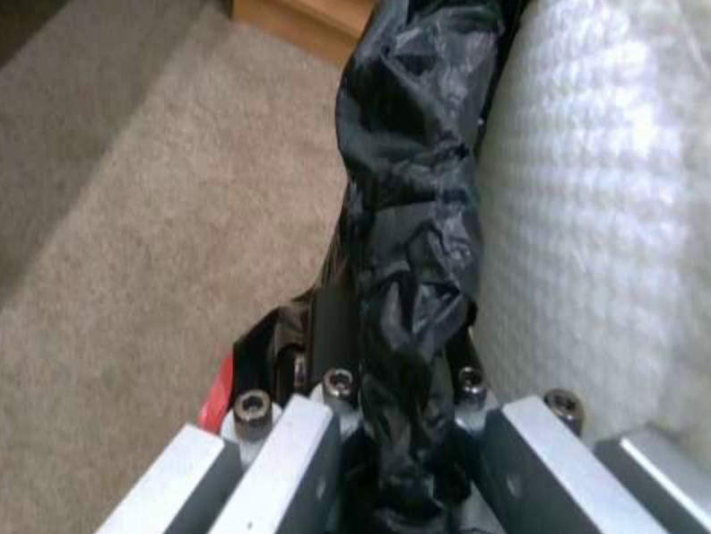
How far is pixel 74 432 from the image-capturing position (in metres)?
0.36

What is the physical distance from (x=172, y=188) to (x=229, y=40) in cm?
28.7

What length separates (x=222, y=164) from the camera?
58.7cm

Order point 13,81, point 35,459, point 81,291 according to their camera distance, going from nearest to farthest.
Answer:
1. point 35,459
2. point 81,291
3. point 13,81

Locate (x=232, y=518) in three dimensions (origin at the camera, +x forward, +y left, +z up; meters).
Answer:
(0.066, 0.019, -0.029)

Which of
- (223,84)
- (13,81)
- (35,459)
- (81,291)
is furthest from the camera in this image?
(223,84)

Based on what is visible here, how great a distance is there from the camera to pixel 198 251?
50.4 cm

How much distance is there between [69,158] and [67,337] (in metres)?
0.19

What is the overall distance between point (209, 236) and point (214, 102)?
19.9 centimetres

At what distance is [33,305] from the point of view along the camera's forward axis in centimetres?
40.4

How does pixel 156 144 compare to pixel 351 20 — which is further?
pixel 351 20

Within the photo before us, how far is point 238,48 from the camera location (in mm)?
729

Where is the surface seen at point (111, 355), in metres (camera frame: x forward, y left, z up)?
(0.409, 0.235, -0.064)

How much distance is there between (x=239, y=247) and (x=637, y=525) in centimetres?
50.0

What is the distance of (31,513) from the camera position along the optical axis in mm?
326

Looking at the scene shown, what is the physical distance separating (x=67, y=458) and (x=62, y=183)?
0.25 metres

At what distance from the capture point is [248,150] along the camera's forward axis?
0.62 meters

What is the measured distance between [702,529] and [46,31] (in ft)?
2.48

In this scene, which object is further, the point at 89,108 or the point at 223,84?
the point at 223,84

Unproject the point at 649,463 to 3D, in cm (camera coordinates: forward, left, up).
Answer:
(7.8, -5.1, -2.6)

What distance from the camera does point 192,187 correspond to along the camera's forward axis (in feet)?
1.80

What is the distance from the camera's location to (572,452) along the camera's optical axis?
0.256 ft

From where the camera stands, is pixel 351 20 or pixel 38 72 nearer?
pixel 38 72
